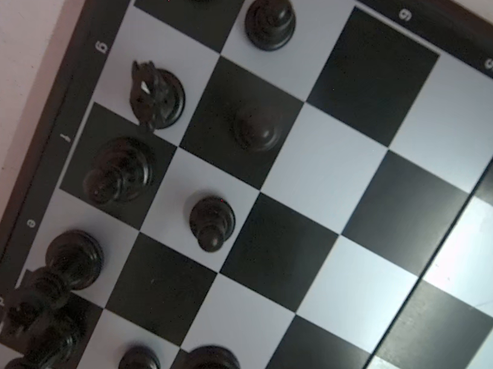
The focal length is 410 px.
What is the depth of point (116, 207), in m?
0.143
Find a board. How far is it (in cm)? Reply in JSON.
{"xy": [470, 211], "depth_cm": 13.8}
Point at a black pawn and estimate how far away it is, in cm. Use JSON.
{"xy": [270, 20], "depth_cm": 11.8}
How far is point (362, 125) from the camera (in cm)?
13.5
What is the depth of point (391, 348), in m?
0.149
